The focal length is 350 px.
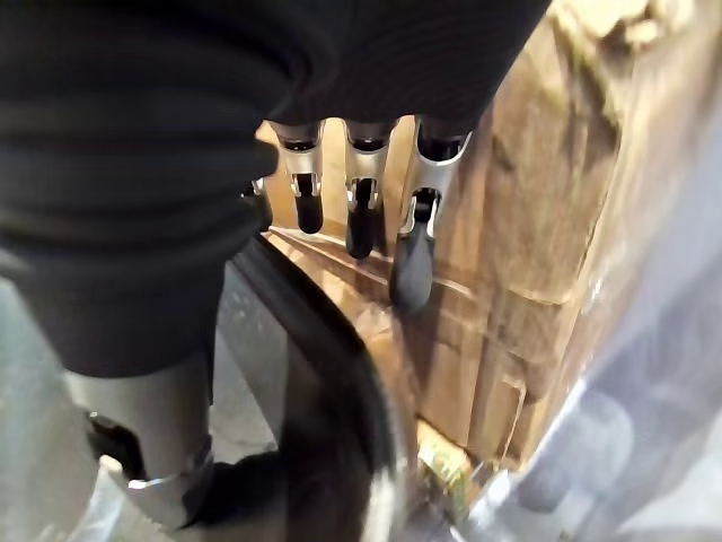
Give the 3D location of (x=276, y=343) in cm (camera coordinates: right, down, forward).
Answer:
(-2.2, 1.8, 11.7)

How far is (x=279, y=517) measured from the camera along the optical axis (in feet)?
0.32

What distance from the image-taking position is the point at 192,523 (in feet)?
0.31

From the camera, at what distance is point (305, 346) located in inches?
4.33

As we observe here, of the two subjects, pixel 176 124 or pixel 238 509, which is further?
pixel 238 509

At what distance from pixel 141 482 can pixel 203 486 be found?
0.051 ft

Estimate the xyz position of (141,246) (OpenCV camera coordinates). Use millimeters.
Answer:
(-28, -6, 50)

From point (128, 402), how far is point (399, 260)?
0.09m

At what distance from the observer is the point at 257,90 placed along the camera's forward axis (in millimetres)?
51

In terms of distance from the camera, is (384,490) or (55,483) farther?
(55,483)

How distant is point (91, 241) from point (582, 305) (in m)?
0.14

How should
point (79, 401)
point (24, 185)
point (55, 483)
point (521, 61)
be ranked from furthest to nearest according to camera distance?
1. point (55, 483)
2. point (521, 61)
3. point (79, 401)
4. point (24, 185)

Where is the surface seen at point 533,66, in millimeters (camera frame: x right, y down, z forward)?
(46, -55, 88)

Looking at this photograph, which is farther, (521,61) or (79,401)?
(521,61)

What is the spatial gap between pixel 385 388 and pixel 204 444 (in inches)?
1.88

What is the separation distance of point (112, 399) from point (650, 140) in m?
0.15

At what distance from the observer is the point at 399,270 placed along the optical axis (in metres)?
0.13

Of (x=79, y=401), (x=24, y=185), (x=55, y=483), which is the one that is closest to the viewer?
(x=24, y=185)

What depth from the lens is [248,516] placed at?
9.6cm

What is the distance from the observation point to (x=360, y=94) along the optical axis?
0.238ft

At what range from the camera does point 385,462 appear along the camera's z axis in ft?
0.30

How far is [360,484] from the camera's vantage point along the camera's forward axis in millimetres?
93

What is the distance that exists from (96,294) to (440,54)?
0.224ft
